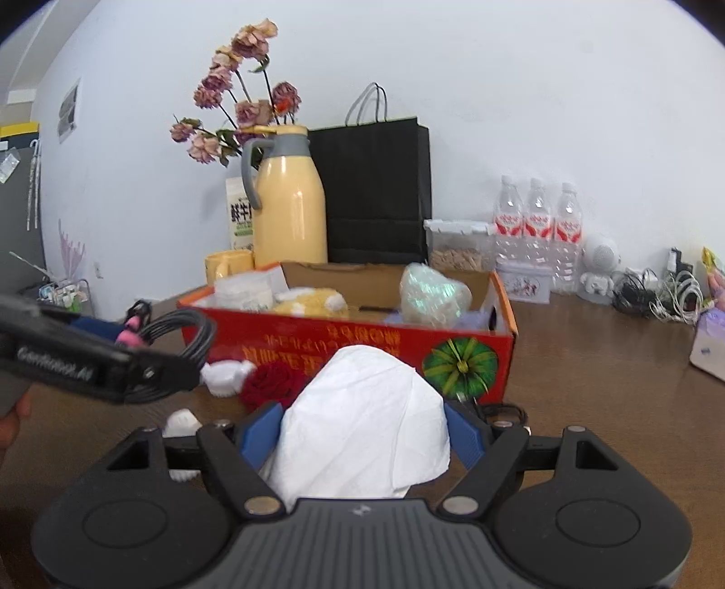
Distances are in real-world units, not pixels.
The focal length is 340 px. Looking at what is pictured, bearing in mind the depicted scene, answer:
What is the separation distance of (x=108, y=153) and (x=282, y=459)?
5.473 ft

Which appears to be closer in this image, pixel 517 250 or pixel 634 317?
pixel 634 317

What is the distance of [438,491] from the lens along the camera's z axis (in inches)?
6.67

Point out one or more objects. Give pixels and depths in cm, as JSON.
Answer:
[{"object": "white soft packet", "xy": [362, 407], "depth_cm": 13.2}]

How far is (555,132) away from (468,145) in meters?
0.19

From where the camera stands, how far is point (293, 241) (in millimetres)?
561

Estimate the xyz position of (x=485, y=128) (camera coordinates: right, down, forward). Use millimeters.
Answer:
(254, -409, 576)

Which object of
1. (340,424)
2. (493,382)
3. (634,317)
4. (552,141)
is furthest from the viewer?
(552,141)

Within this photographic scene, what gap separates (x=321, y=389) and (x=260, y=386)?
0.13m

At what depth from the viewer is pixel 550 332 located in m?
0.41

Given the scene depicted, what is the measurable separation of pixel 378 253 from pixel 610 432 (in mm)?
519

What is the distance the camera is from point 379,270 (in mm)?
474

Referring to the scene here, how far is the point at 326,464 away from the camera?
11.2 centimetres

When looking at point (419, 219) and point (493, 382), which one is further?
point (419, 219)

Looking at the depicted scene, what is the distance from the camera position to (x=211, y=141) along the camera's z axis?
58.9 cm

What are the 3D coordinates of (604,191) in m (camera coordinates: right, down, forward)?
(0.496, -0.279, 0.520)

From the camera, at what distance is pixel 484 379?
0.809ft

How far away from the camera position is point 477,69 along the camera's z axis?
1.732 ft
